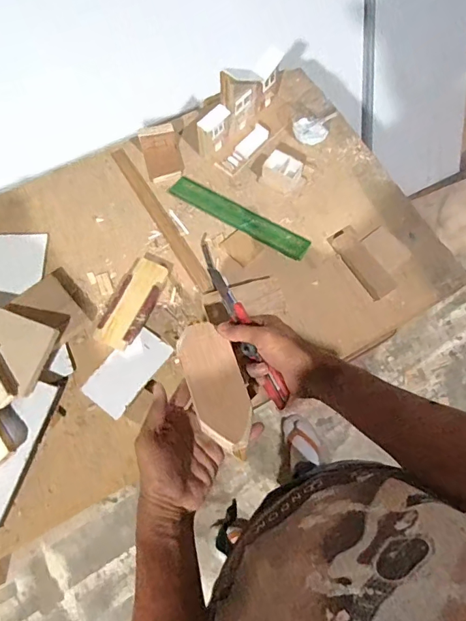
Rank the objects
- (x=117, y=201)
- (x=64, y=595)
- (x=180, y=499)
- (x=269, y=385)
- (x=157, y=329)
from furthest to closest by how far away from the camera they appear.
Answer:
1. (x=64, y=595)
2. (x=117, y=201)
3. (x=157, y=329)
4. (x=269, y=385)
5. (x=180, y=499)

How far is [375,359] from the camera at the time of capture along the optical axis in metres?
1.518

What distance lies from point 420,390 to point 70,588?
125.6 centimetres

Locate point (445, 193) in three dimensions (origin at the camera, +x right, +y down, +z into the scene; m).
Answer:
(0.851, -0.469, 1.730)

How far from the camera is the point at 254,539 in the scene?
392 millimetres

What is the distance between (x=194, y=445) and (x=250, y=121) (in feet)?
1.968

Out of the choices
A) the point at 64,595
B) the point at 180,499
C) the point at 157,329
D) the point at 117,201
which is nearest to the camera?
the point at 180,499

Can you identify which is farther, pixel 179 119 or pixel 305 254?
pixel 179 119

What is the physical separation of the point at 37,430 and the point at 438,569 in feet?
1.697

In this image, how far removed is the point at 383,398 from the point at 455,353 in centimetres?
124.8

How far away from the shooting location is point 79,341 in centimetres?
65.0

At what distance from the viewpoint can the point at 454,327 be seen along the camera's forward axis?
5.076ft

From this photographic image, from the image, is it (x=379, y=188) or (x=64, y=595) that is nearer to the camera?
(x=379, y=188)

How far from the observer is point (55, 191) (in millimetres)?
744

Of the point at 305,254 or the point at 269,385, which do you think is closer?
the point at 269,385

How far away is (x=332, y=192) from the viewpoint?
768 mm

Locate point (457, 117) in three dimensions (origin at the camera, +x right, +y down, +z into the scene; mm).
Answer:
(887, -764, 1704)

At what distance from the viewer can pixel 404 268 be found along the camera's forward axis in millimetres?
719

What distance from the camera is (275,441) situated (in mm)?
1386

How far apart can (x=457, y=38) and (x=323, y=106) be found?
1.107 metres

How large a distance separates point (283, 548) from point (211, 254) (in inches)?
18.42

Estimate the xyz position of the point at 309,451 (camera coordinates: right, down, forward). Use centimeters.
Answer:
(23.3, 43.2, 132.1)

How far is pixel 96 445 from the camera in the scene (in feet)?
1.978
